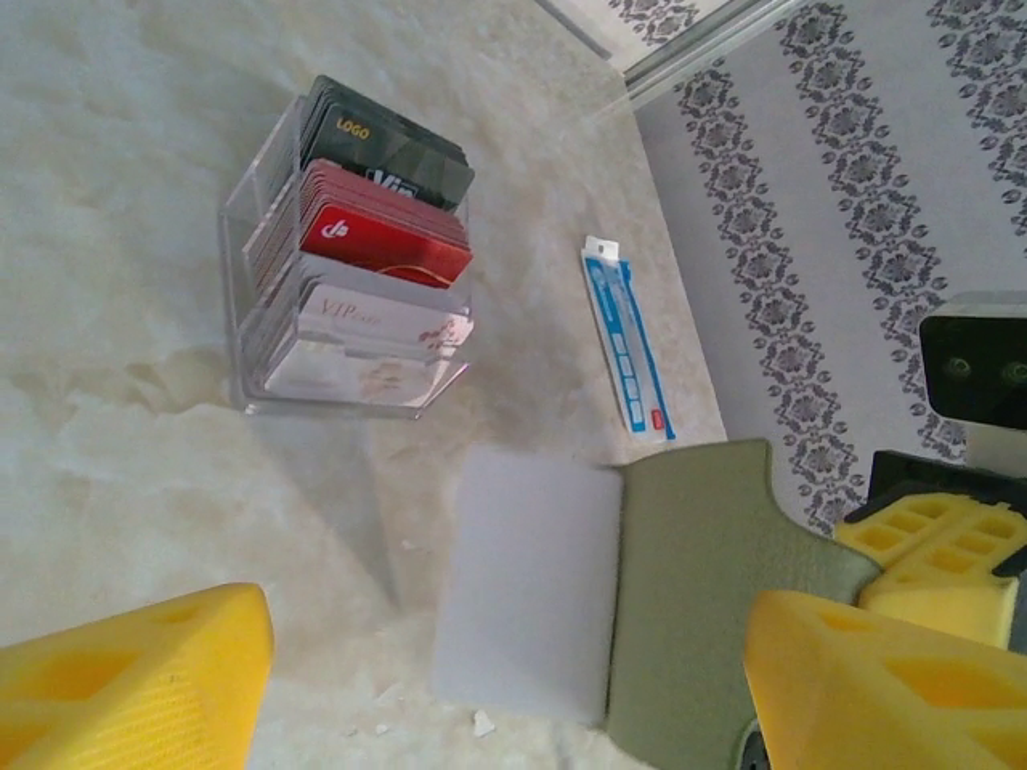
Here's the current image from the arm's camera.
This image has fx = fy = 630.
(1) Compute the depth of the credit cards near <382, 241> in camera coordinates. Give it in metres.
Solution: 0.269
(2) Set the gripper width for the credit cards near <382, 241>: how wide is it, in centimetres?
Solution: 3.6
